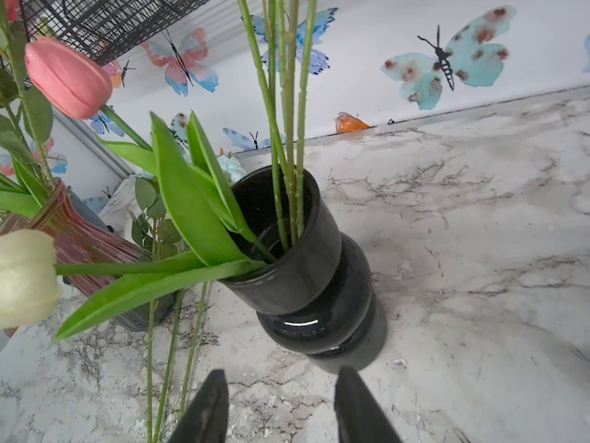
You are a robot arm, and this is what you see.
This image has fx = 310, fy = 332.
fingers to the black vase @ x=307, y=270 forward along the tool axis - 9 cm
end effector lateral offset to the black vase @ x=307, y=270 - 2 cm right
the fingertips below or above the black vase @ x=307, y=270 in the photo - below
